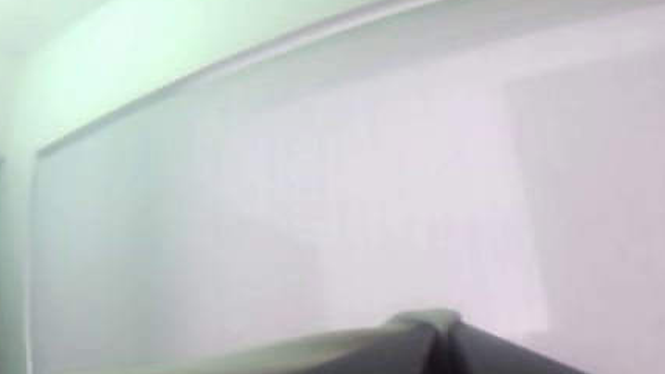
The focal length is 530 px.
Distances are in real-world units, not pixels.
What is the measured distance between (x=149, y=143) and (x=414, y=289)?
631mm

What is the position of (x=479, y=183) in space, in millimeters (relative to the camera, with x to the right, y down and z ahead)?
(216, -5, 764)

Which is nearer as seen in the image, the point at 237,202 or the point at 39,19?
the point at 237,202

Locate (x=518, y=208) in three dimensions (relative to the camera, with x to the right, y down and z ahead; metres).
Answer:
(0.266, 0.031, 0.732)

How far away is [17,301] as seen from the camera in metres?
1.164

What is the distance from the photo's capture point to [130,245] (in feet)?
3.343

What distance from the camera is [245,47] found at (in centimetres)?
100.2

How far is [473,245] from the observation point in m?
0.746

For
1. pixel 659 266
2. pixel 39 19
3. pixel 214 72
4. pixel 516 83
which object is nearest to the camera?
pixel 659 266

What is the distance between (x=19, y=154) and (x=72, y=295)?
49.8 centimetres

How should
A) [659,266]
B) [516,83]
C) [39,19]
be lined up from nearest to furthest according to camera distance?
[659,266] → [516,83] → [39,19]

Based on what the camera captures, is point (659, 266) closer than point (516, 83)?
Yes

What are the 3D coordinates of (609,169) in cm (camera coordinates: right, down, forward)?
(39.4, -2.6, 68.9)

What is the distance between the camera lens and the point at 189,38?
108.6 centimetres

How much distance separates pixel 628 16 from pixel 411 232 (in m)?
0.494

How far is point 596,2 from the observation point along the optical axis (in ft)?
2.474

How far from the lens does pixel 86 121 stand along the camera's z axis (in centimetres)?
118.0

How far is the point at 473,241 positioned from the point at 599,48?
36.3cm

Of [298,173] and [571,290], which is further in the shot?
[298,173]

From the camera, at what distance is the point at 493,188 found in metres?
0.754

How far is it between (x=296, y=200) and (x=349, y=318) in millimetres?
213

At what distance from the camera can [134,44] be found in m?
1.170

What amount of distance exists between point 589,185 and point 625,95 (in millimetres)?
154
